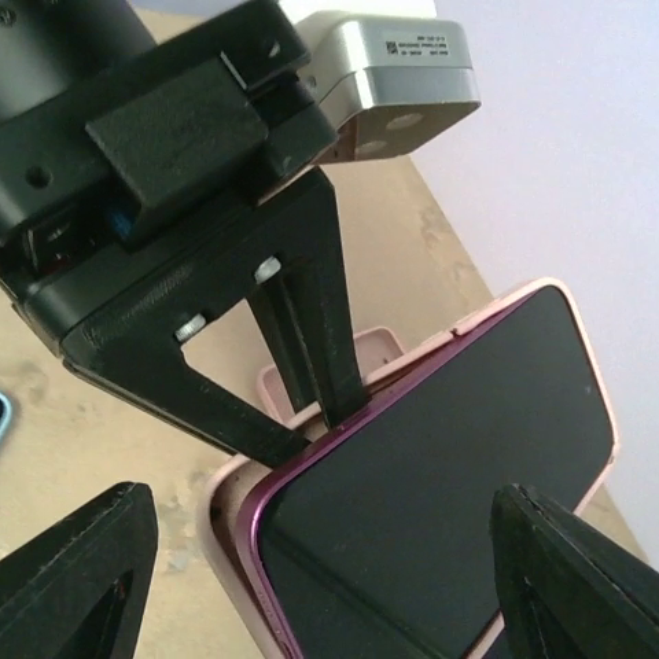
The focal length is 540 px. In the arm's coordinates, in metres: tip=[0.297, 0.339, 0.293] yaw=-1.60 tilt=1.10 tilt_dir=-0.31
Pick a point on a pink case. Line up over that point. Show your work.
Pink case: pixel (218, 515)
Where the gripper would land: (280, 532)
Gap right in the image ≈ -0.007 m
Gap up in the image ≈ 0.006 m
Image right, in the arm's axes = (cos(yaw), sin(yaw)) = (cos(-1.60), sin(-1.60)) = (-0.029, -1.000)
Image up, in the arm's axes = (-sin(yaw), cos(yaw)) = (1.000, -0.029)
Move = gap right · image right + gap up · image up = -0.007 · (-0.029, -1.000) + 0.006 · (1.000, -0.029) = (0.006, 0.007) m
Target = tip + move = (0.297, 0.339) + (0.006, 0.007) = (0.303, 0.346) m
Distance to move = √(0.006² + 0.007²) = 0.009 m
Lined up before the move (within 0.02 m)? 0.009 < 0.02, so yes
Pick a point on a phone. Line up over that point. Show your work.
Phone: pixel (353, 549)
Where the gripper would land: (280, 532)
Gap right in the image ≈ 0.020 m
Gap up in the image ≈ 0.000 m
Image right, in the arm's axes = (cos(yaw), sin(yaw)) = (cos(-1.60), sin(-1.60)) = (-0.029, -1.000)
Image up, in the arm's axes = (-sin(yaw), cos(yaw)) = (1.000, -0.029)
Move = gap right · image right + gap up · image up = 0.020 · (-0.029, -1.000) + 0.000 · (1.000, -0.029) = (-0.001, -0.020) m
Target = tip + move = (0.297, 0.339) + (-0.001, -0.020) = (0.296, 0.319) m
Distance to move = √((-0.001)² + (-0.020)²) = 0.02002 m
Lined up before the move (within 0.02 m)? 0.02002 ≥ 0.02, so no
